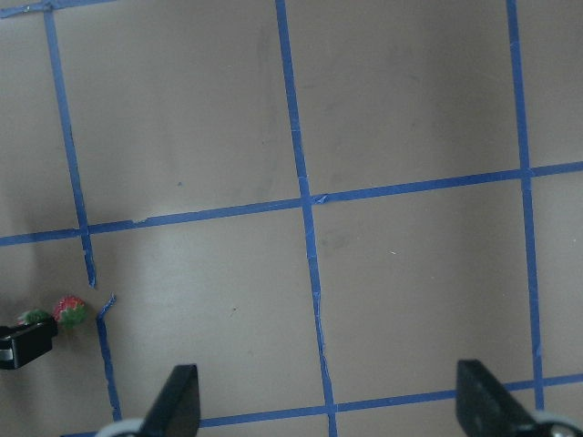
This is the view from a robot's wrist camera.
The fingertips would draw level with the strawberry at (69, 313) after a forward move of 268 mm.
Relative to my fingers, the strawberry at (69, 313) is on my left.
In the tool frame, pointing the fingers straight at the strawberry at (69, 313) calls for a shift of 246 mm left and 68 mm down.
